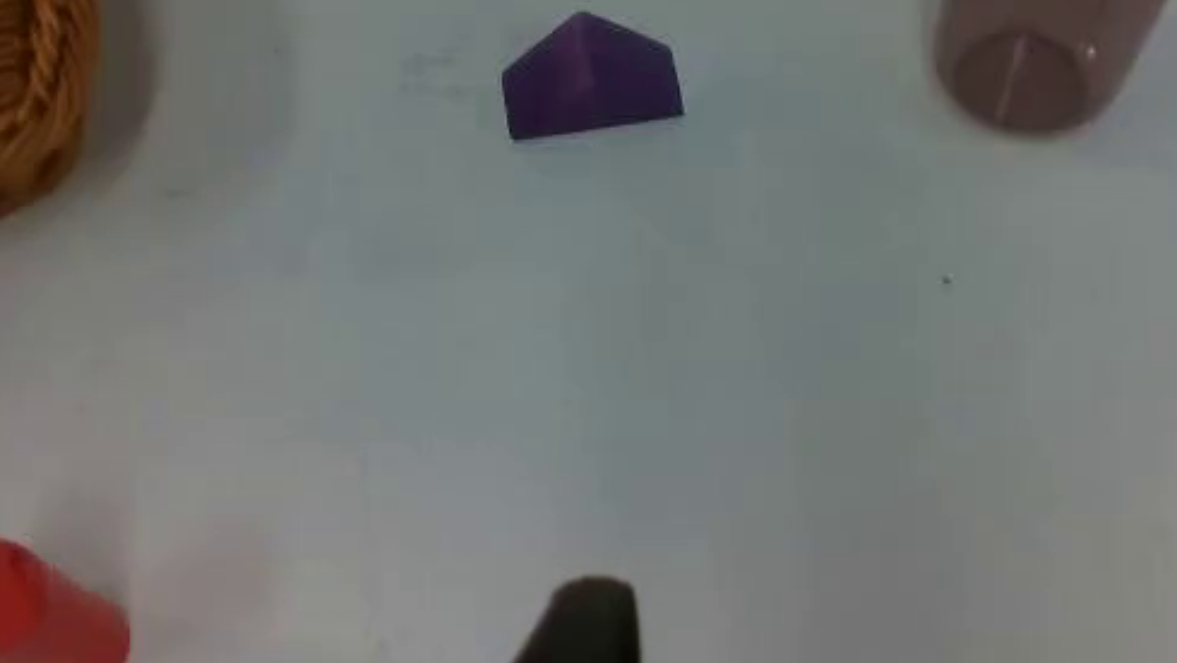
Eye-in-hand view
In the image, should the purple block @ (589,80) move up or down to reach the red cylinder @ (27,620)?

Down.

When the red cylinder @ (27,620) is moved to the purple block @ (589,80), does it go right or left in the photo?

Right.

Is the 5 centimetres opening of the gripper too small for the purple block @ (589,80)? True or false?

False.

